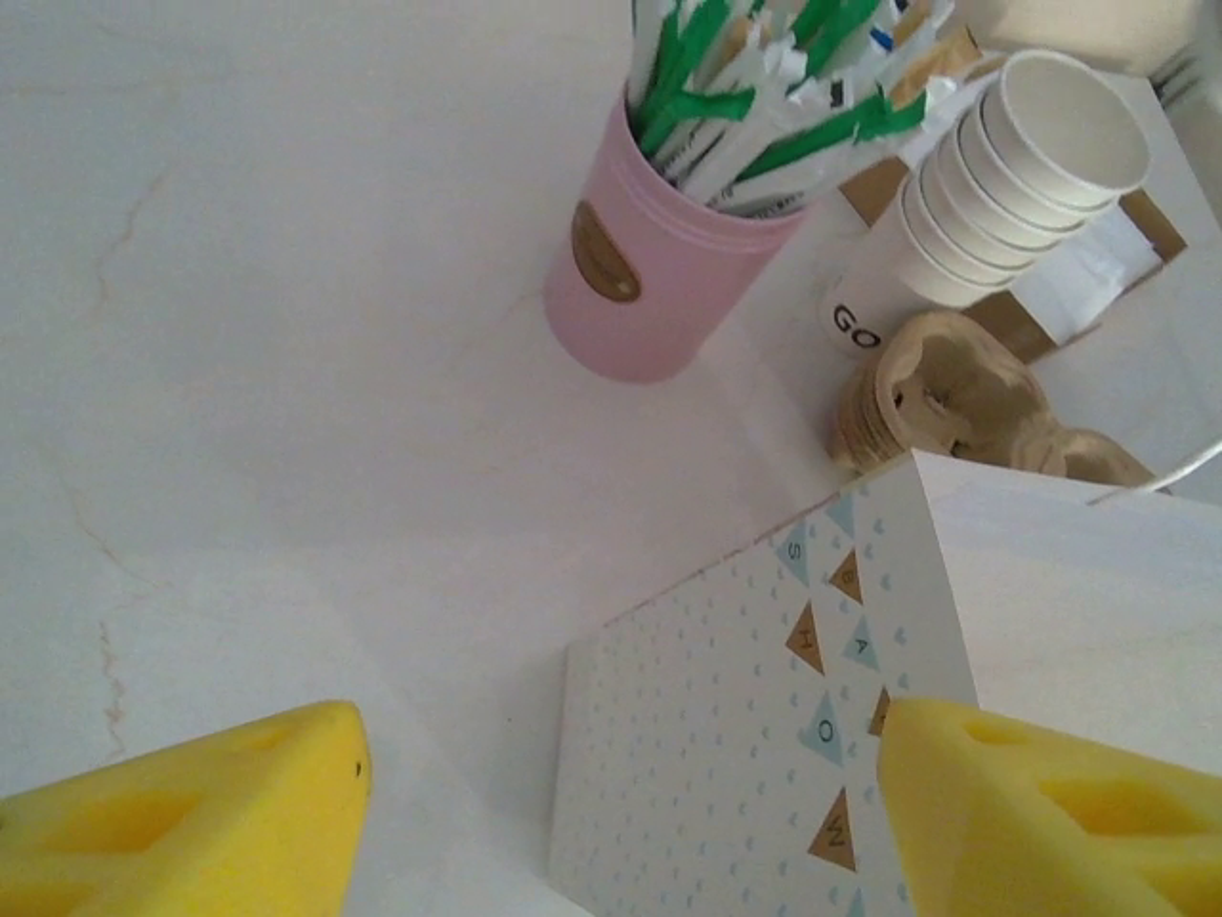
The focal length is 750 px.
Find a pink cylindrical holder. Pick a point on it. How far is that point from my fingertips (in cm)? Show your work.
Where the fingertips would meet: pixel (624, 737), depth: about 9.4 cm
Pink cylindrical holder: pixel (655, 266), depth: about 35.5 cm
Ahead = object depth - fingertip depth = 35.5 - 9.4 = 26.1 cm
Right of the fingertips: about 1.9 cm
Down from the fingertips: about -12.5 cm
Total distance = sqrt(ahead^2 + right^2 + down^2) = sqrt(26.1^2 + 1.9^2 + (-12.5)^2) = 29.0 cm
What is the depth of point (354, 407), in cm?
40.0
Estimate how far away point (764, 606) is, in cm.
20.0
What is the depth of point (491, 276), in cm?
45.5
